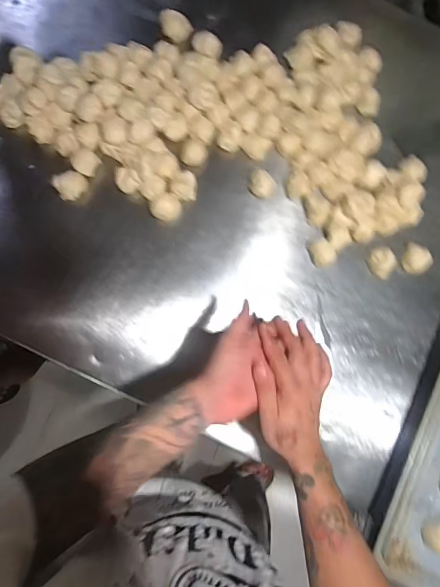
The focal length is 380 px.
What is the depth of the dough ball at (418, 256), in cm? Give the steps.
Opposite edges: (401, 259), (433, 259)
Physical size ≈ 5.5 cm
Size in the image = 433 - 401 = 32 px
Depth = focal length * physical size / size in the image = 380 * 5.5 / 32 = 65.3 cm
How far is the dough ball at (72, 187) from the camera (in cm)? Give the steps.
Opposite edges: (51, 184), (89, 184)
Physical size ≈ 6.2 cm
Size in the image = 89 - 51 = 38 px
Depth = focal length * physical size / size in the image = 380 * 6.2 / 38 = 62.0 cm
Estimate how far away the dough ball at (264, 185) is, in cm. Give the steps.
Opposite edges: (262, 169), (262, 198)
Physical size ≈ 5.0 cm
Size in the image = 198 - 169 = 29 px
Depth = focal length * physical size / size in the image = 380 * 5.0 / 29 = 65.5 cm
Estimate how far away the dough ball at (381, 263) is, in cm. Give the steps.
Opposite edges: (389, 248), (372, 274)
Physical size ≈ 5.2 cm
Size in the image = sqrt((389 - 372)^2 + (274 - 248)^2) = 31 px
Depth = focal length * physical size / size in the image = 380 * 5.2 / 31 = 63.7 cm
